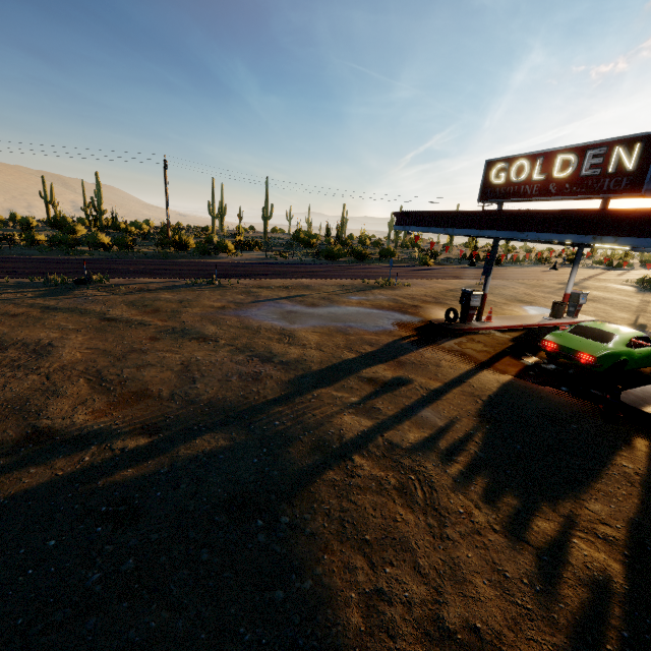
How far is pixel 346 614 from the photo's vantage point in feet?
11.6

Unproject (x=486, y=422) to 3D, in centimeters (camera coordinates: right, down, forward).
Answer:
(363, 218, 732)

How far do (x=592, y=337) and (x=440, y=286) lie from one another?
14234 millimetres

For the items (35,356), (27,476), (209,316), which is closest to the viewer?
(27,476)

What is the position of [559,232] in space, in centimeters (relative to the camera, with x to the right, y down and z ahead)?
(612, -243, 850)

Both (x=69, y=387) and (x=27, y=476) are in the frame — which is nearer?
(x=27, y=476)

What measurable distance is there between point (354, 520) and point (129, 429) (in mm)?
4512

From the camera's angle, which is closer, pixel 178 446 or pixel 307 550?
pixel 307 550

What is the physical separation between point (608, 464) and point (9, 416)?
38.0 ft

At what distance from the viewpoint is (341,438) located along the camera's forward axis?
6.32 meters

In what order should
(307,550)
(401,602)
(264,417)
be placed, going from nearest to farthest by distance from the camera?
(401,602) → (307,550) → (264,417)

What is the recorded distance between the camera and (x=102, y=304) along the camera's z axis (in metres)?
13.8

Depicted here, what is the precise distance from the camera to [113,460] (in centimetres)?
545

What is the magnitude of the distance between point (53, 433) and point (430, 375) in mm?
8801

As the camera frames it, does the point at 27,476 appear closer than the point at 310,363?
Yes

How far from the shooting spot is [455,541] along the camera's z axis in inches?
175

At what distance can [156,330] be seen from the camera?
1148 centimetres

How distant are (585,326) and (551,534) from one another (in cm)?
900

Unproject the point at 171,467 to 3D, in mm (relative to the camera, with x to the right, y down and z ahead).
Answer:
(-2556, 2353, 5398)

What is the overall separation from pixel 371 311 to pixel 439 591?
1296 cm

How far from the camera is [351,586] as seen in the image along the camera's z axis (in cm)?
382

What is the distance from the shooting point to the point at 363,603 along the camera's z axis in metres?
3.66

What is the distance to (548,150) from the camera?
10.5m
